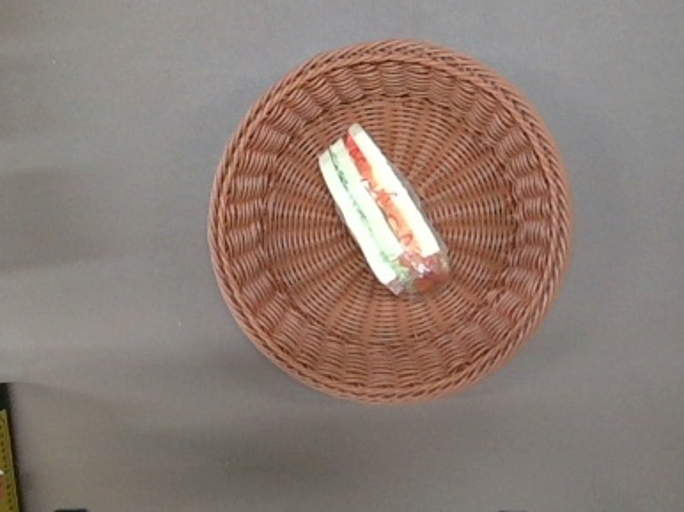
Tell me the width of the round reddish-brown basket in the real world. I need it in cm.
Answer: 29.3 centimeters
If I'm looking through this camera, how far away is the round reddish-brown basket in cm?
Answer: 60.9 centimeters
Give me the range from the camera to the sandwich. I need it in cm.
Answer: 50.8 centimeters
